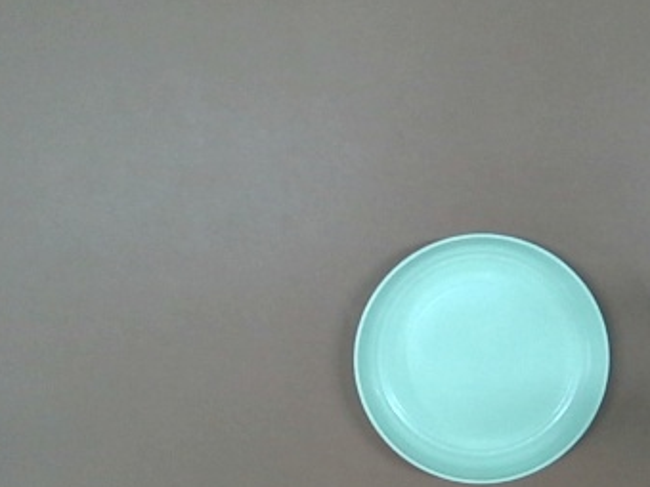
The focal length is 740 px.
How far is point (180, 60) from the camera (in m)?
0.577
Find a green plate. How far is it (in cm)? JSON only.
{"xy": [480, 359], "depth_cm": 60.2}
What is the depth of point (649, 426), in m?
0.614
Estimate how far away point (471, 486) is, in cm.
62.3
